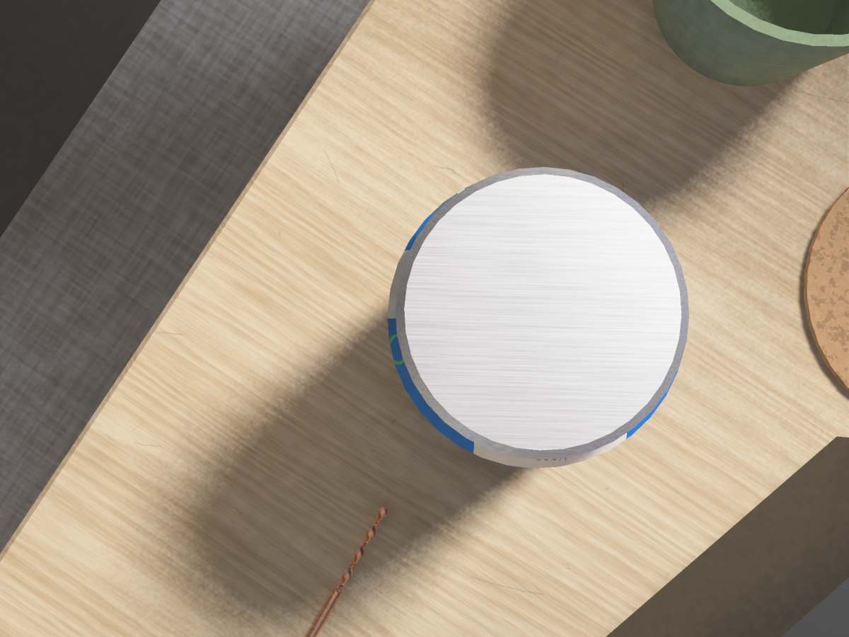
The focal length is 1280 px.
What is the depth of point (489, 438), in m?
0.271
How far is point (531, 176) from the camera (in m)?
0.274
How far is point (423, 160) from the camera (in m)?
0.413
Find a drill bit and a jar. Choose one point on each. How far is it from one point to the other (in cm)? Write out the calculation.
Drill bit: pixel (346, 576), depth ≈ 40.2 cm
Jar: pixel (538, 317), depth ≈ 27.2 cm
Gap across the image ≈ 9.5 cm
Depth gap = 40.2 - 27.2 = 13.0 cm
Straight-line distance = √(gap across the image² + depth gap²) = √(9.5² + 13.0²) = 16.1 cm
